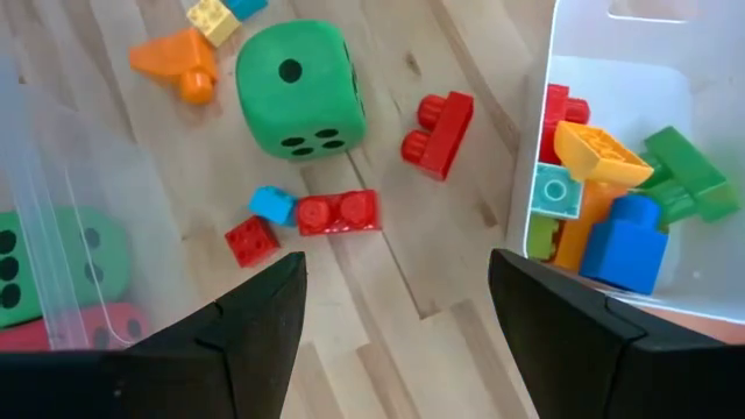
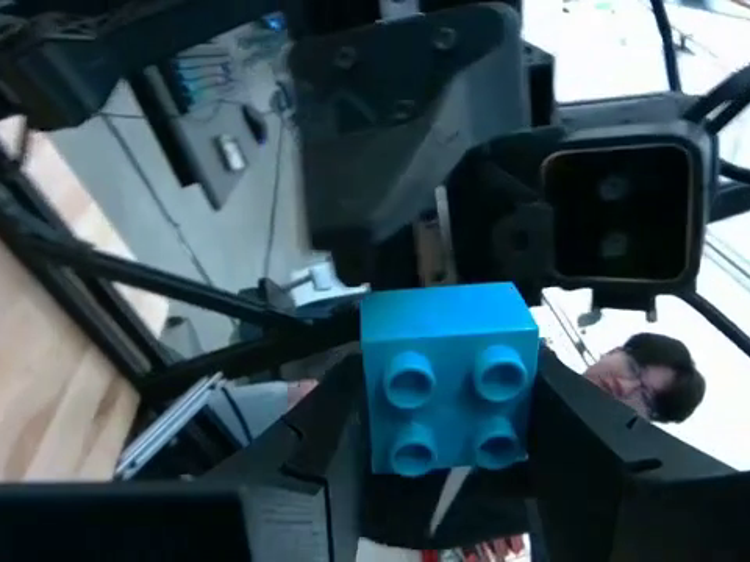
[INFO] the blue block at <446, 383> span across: 30 millimeters
